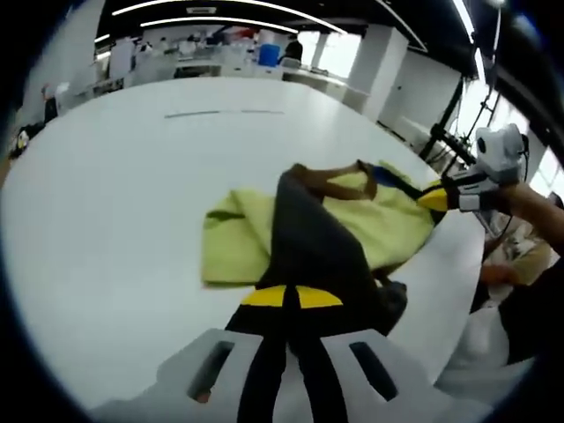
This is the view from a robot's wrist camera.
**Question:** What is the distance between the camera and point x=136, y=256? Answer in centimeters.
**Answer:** 11.5 cm

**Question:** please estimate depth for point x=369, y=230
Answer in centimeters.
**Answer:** 17.4 cm

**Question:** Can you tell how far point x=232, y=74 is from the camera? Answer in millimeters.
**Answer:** 1709 mm

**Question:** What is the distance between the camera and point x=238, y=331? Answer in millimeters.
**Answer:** 65 mm

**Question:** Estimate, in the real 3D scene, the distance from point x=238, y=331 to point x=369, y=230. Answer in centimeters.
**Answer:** 15.2 cm

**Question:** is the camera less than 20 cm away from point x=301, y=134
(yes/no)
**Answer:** No

